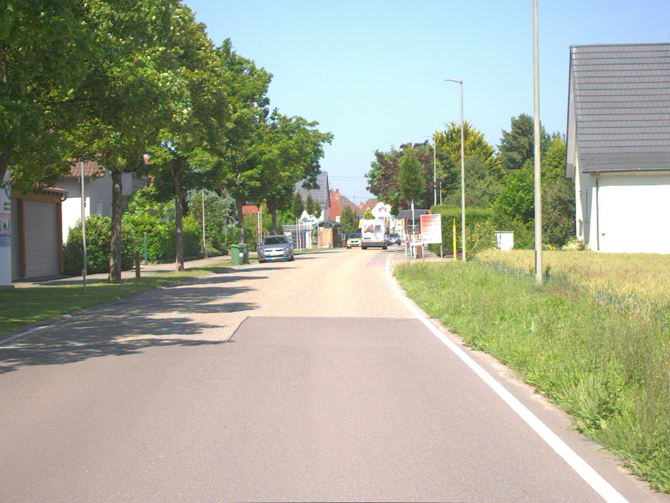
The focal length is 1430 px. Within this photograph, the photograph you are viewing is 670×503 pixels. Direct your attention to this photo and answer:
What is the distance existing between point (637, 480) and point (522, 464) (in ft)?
2.86

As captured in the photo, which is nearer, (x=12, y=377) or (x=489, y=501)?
(x=489, y=501)

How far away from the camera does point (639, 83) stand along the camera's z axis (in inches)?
2550

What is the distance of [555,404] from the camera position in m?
12.5

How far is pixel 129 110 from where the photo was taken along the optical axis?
108 ft

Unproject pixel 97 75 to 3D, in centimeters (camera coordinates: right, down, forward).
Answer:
(-430, -316, 2599)

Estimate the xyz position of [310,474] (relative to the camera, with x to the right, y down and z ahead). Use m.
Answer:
(-0.16, 1.38, 8.97)

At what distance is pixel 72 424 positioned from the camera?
37.4 ft

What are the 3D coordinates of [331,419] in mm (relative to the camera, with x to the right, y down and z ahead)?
(-28, 1332, 11444)

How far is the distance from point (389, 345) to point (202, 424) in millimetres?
7685

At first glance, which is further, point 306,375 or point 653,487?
point 306,375

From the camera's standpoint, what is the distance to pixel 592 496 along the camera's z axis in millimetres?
8154

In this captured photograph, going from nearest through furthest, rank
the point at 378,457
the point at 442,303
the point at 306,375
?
the point at 378,457 < the point at 306,375 < the point at 442,303

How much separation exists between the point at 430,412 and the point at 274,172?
67.1 meters

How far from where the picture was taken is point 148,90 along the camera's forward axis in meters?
30.5

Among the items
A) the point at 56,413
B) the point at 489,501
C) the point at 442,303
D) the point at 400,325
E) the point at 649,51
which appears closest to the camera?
the point at 489,501

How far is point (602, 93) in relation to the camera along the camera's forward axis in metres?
64.7

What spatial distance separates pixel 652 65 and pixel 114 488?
59.8 m

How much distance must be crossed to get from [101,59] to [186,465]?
1740 centimetres

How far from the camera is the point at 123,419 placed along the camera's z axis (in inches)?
456

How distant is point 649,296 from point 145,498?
14.8m

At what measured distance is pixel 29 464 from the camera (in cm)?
951

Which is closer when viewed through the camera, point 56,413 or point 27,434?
point 27,434
